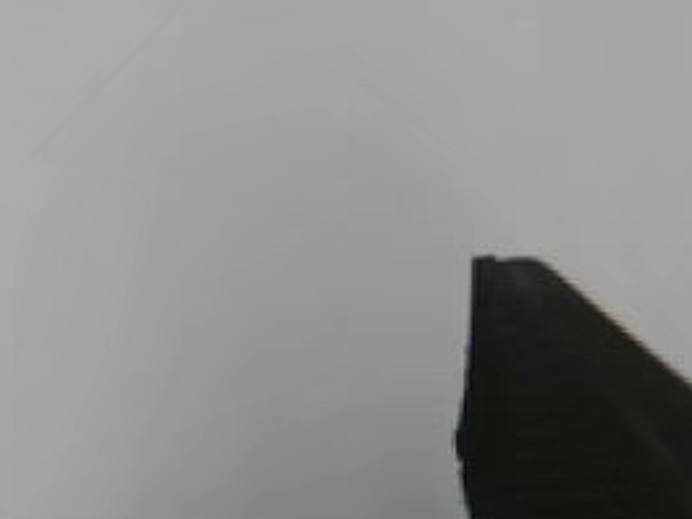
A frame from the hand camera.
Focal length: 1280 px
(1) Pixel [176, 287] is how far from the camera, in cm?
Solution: 35.9 cm
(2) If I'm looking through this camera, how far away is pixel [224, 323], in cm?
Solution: 35.7 cm
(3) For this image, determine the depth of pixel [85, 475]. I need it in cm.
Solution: 33.5 cm
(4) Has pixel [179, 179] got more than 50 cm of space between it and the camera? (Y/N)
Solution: N
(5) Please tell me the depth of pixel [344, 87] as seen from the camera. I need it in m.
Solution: 0.392 m
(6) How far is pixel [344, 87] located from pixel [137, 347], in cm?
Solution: 10.3 cm
